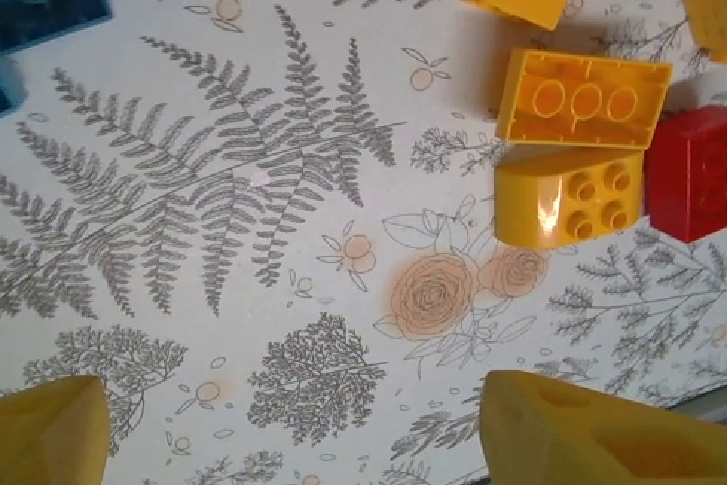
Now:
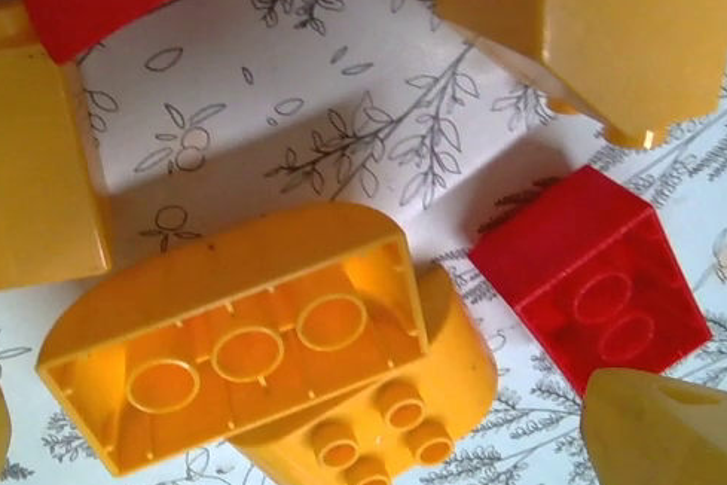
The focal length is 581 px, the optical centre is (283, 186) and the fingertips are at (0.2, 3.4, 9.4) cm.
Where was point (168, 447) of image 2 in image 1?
[534, 135]
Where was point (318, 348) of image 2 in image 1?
[610, 116]
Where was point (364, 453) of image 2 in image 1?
[588, 206]
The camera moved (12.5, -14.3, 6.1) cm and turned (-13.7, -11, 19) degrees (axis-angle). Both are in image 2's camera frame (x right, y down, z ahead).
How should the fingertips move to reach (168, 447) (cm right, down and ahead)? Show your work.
Same point in image 1: (534, 135)
Lens distortion: small
Without the rotation = (534, 135) rotated by (13.7, 11, -19) degrees = (641, -140)
Parallax in y = -140 - 447 = -587 px
Pixels from centre = -140 - 186 = -326 px
Depth = (focal length * move down - pixels from centre * move ahead) / parallax = (581 * (-14.3) - (-326) * 6.1) / (-587) = (-8308.3 - (-1988.6)) / (-587) = -6319.7 / (-587) = 10.8 cm
Right of the camera = (x - centre x) * depth / focal length = (168 - 283) * 10.8 / 581 = -2.1 cm
Down from the camera = (y - centre y) * depth / focal length = (447 - 186) * 10.8 / 581 = 4.9 cm
Offset = (right, down, depth) - fingertips = (-2.1, 4.9, 10.8) - (0.2, 3.4, 9.4) = (-2.3, 1.5, 1.4) cm
If I closed now, would that point be between the fingertips? no
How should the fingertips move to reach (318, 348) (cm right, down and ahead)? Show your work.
Same point in image 1: (610, 116)
Lens distortion: small
Without the rotation = (610, 116) rotated by (13.7, 11, -19) degrees = (737, -205)
Parallax in y = -205 - 348 = -553 px
Pixels from centre = -205 - 186 = -391 px
Depth = (focal length * move down - pixels from centre * move ahead) / parallax = (581 * (-14.3) - (-391) * 6.1) / (-553) = (-8308.3 - (-2385.1)) / (-553) = -5923.2 / (-553) = 10.7 cm
Right of the camera = (x - centre x) * depth / focal length = (318 - 283) * 10.7 / 581 = 0.6 cm
Down from the camera = (y - centre y) * depth / focal length = (348 - 186) * 10.7 / 581 = 3.0 cm
Offset = (right, down, depth) - fingertips = (0.6, 3.0, 10.7) - (0.2, 3.4, 9.4) = (0.4, -0.4, 1.3) cm
If I closed now, would that point be between the fingertips? maybe
